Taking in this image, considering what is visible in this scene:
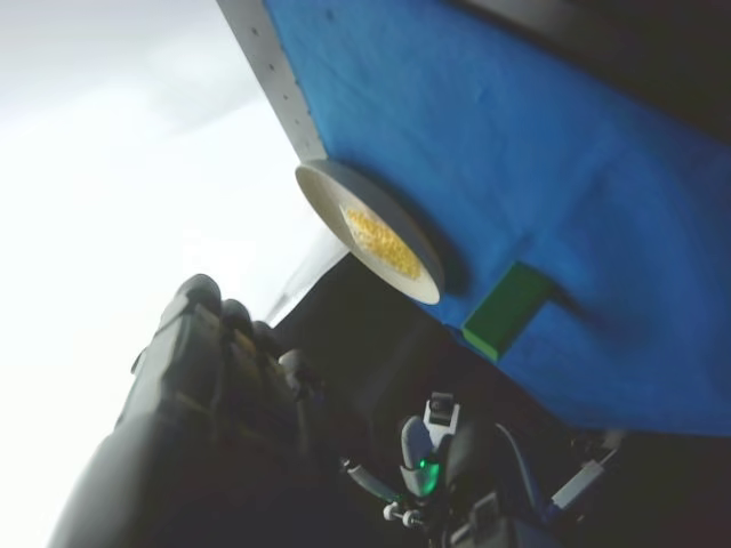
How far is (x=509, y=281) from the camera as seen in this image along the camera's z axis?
22.0 cm

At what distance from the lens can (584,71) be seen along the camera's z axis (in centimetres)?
10.6

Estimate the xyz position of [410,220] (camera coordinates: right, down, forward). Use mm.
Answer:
(25, -62, 276)

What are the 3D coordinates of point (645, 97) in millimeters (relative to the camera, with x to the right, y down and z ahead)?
(72, -57, 101)

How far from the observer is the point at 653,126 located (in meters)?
0.105

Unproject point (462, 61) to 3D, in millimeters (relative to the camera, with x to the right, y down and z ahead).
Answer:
(30, -86, 132)

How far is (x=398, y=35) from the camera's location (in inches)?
5.61

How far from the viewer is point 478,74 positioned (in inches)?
5.22

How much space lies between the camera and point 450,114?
0.526ft

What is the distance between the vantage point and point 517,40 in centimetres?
11.1

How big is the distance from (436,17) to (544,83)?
4.1 centimetres

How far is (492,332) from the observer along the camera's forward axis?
213 mm

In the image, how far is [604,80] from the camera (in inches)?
4.11

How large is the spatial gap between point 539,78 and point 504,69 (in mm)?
12
